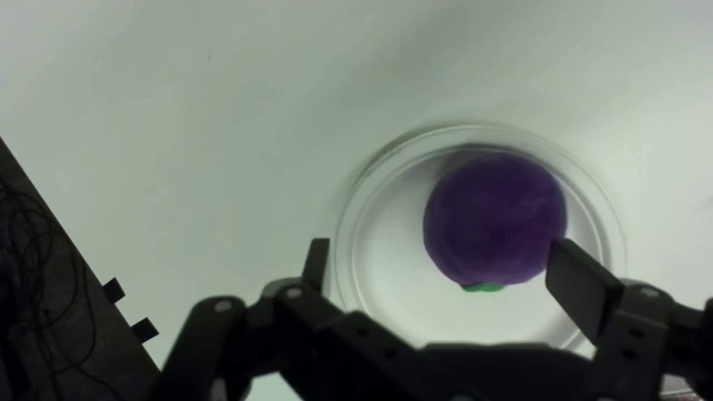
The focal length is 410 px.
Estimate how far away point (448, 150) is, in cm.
25.1
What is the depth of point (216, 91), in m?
0.285
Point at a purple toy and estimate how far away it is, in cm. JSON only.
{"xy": [496, 218], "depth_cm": 20.3}
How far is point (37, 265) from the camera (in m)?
1.474
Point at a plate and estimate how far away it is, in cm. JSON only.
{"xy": [390, 273], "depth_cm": 28.7}
